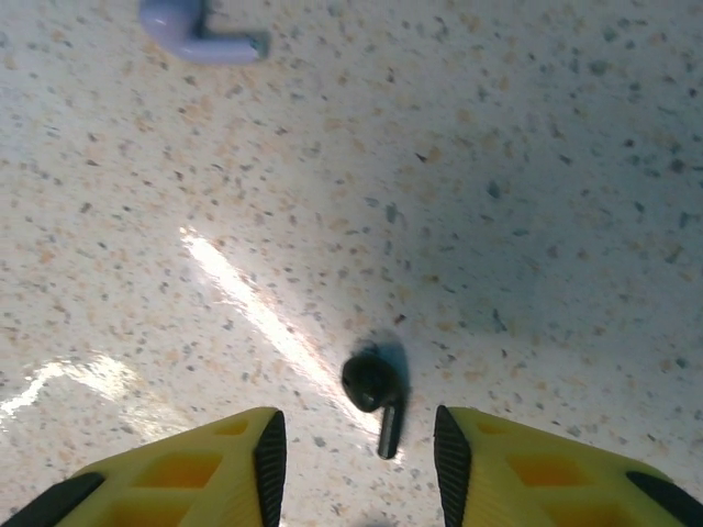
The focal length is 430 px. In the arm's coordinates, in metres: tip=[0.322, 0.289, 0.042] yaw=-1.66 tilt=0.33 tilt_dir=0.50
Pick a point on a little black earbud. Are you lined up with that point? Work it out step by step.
Little black earbud: pixel (375, 390)
Spot straight below the gripper: (377, 375)
Offset right in the image: about 0.000 m
Offset up in the image: about -0.004 m
Image right, in the arm's axes = (cos(yaw), sin(yaw)) = (cos(-1.66), sin(-1.66)) = (-0.089, -0.996)
Image up, in the arm's axes = (-sin(yaw), cos(yaw)) = (0.996, -0.089)
Move = offset right * image right + offset up * image up = 0.000 * (-0.089, -0.996) + (-0.004) * (0.996, -0.089) = (-0.004, 0.000) m
Target = tip + move = (0.322, 0.289) + (-0.004, 0.000) = (0.318, 0.289) m
Length of the move = sqrt((-0.004)^2 + 0.000^2) = 0.004 m
Lined up (within 0.02 m)? 0.004 < 0.02, so yes
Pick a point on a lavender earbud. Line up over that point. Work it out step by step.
Lavender earbud: pixel (211, 49)
Spot straight below the gripper: (377, 375)
Offset right in the image: about -0.044 m
Offset up in the image: about 0.087 m
Image right, in the arm's axes = (cos(yaw), sin(yaw)) = (cos(-1.66), sin(-1.66)) = (-0.089, -0.996)
Image up, in the arm's axes = (-sin(yaw), cos(yaw)) = (0.996, -0.089)
Move = offset right * image right + offset up * image up = -0.044 * (-0.089, -0.996) + 0.087 * (0.996, -0.089) = (0.091, 0.036) m
Target = tip + move = (0.322, 0.289) + (0.091, 0.036) = (0.413, 0.325) m
Length of the move = sqrt(0.091^2 + 0.036^2) = 0.098 m
Lined up before moving (within 0.02 m)? 0.098 >= 0.02, so no
